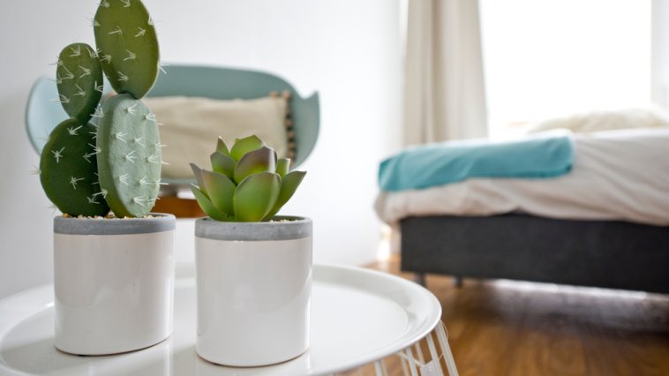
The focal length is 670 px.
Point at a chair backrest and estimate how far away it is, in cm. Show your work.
Position in the image: (190, 86)
Edge pixels: (28, 101), (317, 99)
Span in the image = sqrt((317 - 28)**2 + (101 - 99)**2) = 289 px
True span ~ 61.6 cm
Depth = focal length * true span / span in the image = 670 * 61.6 / 289 = 142.8 cm
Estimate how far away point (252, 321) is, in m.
0.540
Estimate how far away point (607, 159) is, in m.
1.349
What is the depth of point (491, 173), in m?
1.474
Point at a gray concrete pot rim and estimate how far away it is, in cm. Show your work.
Position in the image: (115, 225)
Edge pixels: (54, 227), (175, 223)
Span in the image = sqrt((175 - 54)**2 + (227 - 223)**2) = 121 px
True span ~ 10.2 cm
Depth = focal length * true span / span in the image = 670 * 10.2 / 121 = 56.5 cm
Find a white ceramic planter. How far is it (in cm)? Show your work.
Position in the image: (253, 289)
Edge pixels: (250, 365), (257, 222)
Span in the image = sqrt((257 - 250)**2 + (365 - 222)**2) = 143 px
True span ~ 11.7 cm
Depth = focal length * true span / span in the image = 670 * 11.7 / 143 = 54.8 cm
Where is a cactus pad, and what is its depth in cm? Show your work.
Position in the image: (129, 155)
Edge pixels: (124, 94), (134, 216)
Span in the image = sqrt((134 - 124)**2 + (216 - 94)**2) = 122 px
True span ~ 10.5 cm
Depth = focal length * true span / span in the image = 670 * 10.5 / 122 = 57.7 cm
